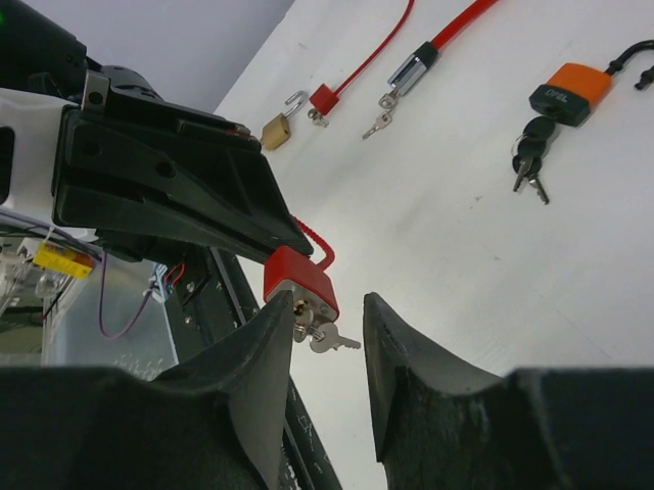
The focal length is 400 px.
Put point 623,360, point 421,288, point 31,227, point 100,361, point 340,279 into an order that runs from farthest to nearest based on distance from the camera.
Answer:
point 31,227 > point 100,361 > point 340,279 > point 421,288 > point 623,360

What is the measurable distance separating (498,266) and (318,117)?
0.325 m

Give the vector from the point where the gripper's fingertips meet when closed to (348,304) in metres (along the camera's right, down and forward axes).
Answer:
(0.020, 0.039, 0.266)

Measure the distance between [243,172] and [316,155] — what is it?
0.319 metres

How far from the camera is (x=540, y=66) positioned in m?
0.365

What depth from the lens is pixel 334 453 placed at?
37.1 centimetres

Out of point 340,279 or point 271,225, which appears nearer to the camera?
point 271,225

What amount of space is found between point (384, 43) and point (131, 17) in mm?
463

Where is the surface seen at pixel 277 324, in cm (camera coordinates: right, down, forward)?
(-1.4, 2.0, 10.9)

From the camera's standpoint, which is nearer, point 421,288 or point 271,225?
point 271,225

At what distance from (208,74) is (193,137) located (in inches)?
26.22

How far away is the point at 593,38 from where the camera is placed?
1.123 feet

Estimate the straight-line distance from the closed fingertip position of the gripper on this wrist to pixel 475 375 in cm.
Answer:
8.2

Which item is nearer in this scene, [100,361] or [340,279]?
[340,279]

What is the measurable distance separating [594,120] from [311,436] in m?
0.389

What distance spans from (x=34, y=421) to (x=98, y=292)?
37.24 inches

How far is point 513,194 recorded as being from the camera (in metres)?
0.343

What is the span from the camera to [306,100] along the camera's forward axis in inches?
23.02

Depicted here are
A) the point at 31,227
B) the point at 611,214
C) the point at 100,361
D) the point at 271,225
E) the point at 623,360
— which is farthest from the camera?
the point at 31,227

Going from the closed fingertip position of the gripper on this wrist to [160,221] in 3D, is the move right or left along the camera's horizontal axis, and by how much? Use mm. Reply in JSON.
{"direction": "left", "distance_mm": 85}

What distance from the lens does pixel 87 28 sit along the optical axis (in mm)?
660

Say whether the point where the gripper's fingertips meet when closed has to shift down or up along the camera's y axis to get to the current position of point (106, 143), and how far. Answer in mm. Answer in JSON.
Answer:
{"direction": "up", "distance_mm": 67}

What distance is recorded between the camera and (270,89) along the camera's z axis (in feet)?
2.173

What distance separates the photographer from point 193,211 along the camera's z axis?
20.3cm

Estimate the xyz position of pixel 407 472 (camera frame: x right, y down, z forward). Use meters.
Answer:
(0.014, 0.040, 0.071)

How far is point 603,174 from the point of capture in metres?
0.303

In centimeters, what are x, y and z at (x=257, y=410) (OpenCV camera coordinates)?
(-1.3, 2.9, 7.3)
